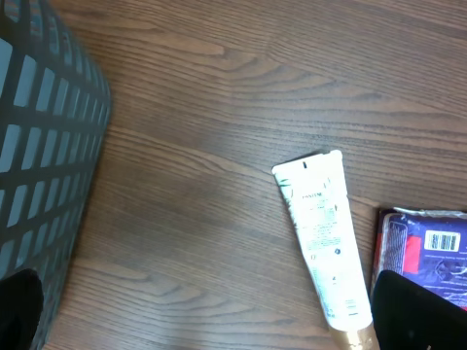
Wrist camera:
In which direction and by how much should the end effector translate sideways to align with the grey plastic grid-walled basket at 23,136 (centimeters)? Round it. left 10
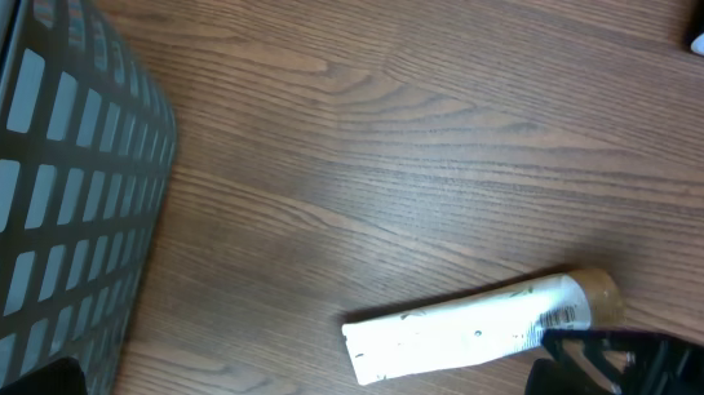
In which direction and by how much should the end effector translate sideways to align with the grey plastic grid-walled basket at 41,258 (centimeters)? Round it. left 11
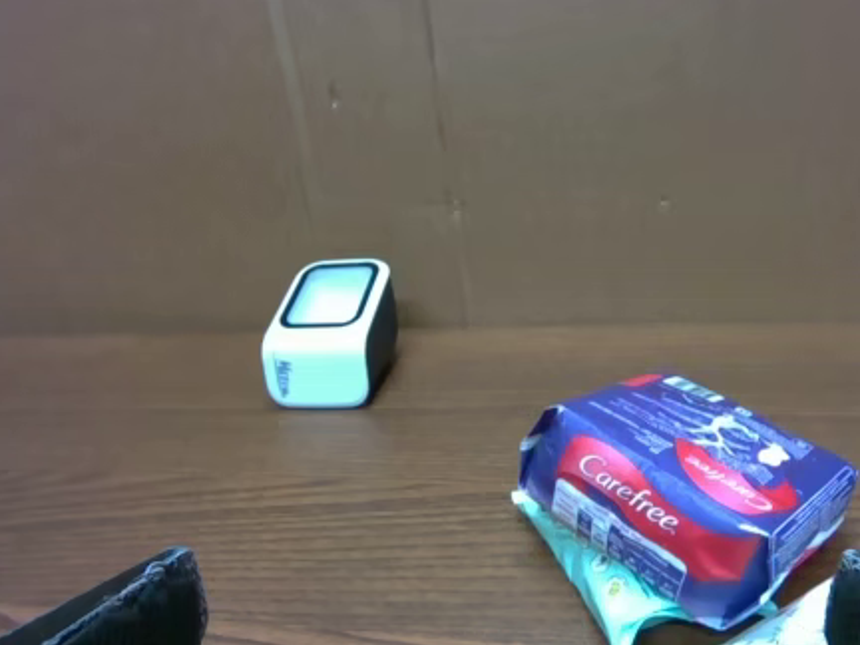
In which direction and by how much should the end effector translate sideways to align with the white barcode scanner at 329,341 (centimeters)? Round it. left 15
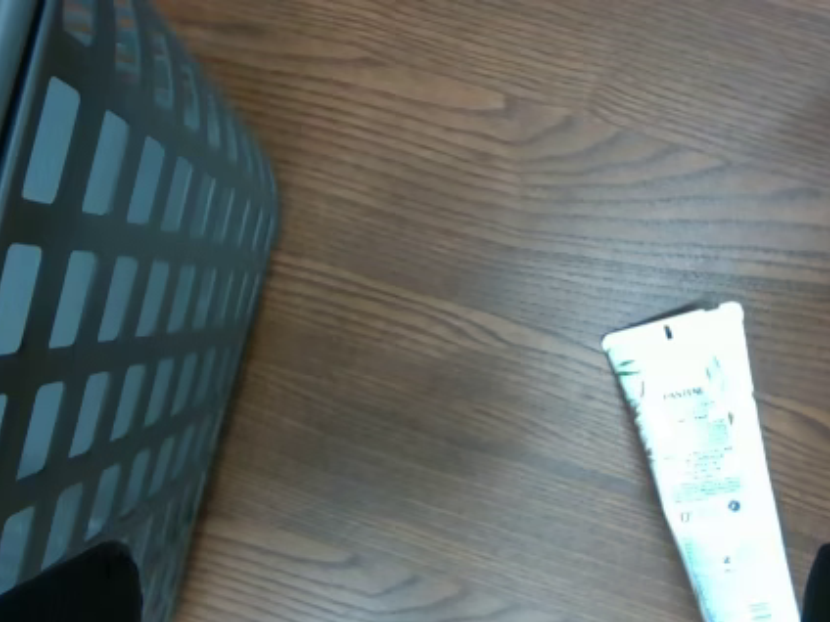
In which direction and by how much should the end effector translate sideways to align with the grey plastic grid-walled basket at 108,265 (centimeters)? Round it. left 10
